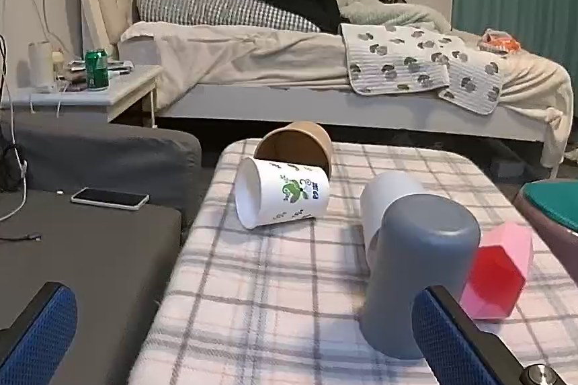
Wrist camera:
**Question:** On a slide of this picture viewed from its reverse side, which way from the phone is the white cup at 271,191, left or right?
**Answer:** left

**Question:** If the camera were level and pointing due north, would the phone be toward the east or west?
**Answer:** west

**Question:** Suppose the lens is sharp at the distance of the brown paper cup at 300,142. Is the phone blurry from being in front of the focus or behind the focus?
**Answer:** behind the focus

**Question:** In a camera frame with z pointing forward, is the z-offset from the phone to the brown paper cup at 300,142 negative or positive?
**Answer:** negative

